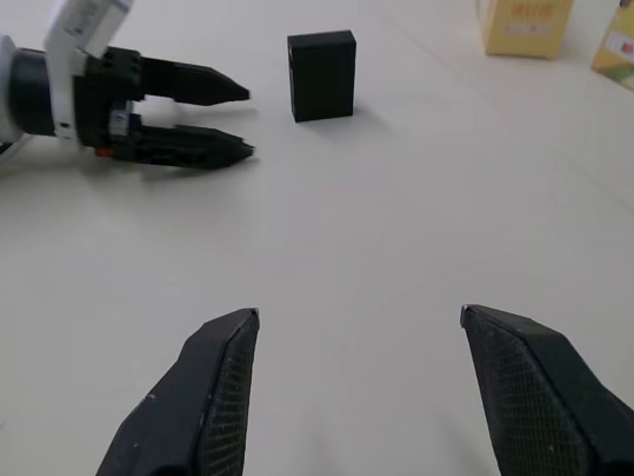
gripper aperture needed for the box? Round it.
Probably around 5 cm.
